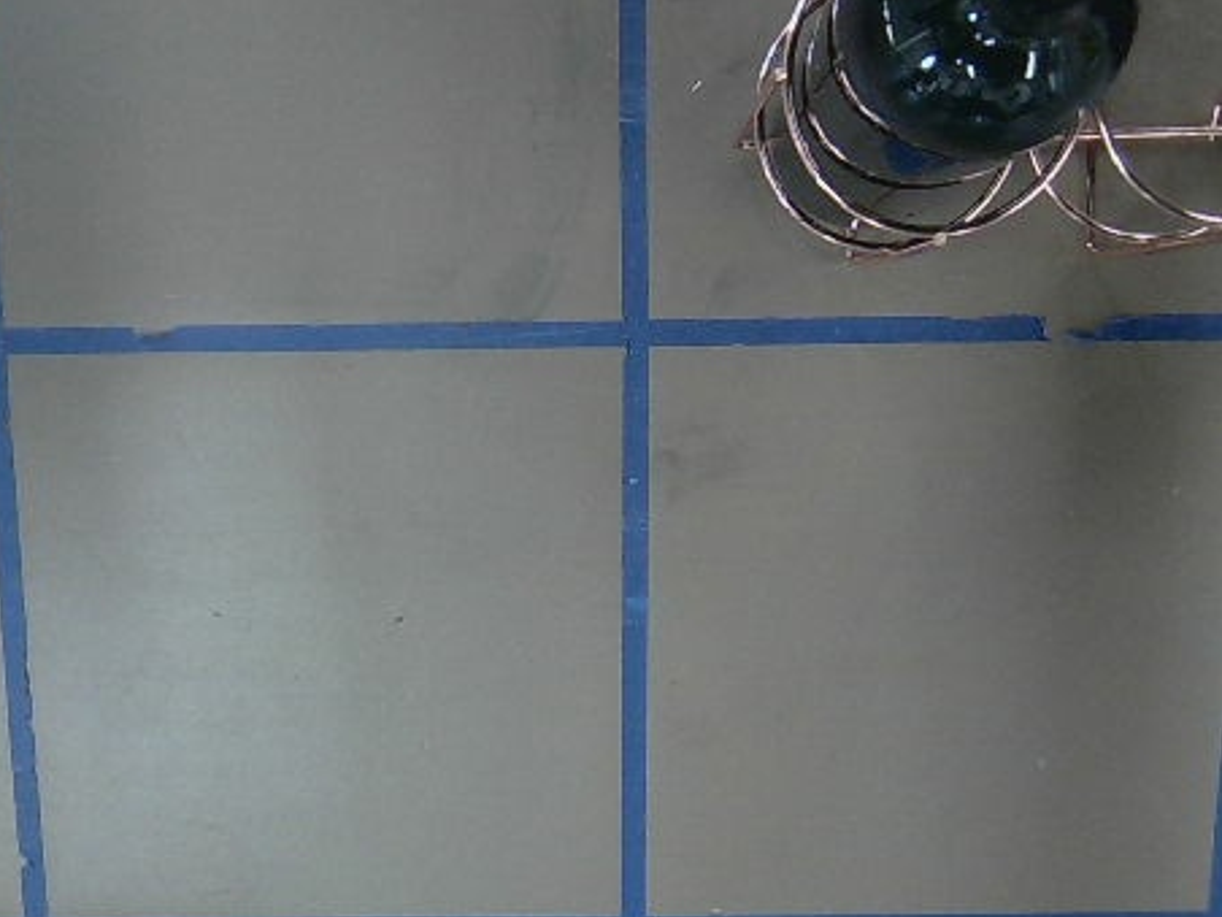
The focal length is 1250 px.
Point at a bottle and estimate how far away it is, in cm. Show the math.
Pixel: (988, 20)
Edges: (834, 40), (1131, 40)
Span in the image = 1131 - 834 = 297 px
True span ≈ 6.9 cm
Depth = focal length · true span / span in the image = 1250 · 6.9 / 297 = 29.0 cm
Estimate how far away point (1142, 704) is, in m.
0.494
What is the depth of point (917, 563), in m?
0.485
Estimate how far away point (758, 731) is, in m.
0.497
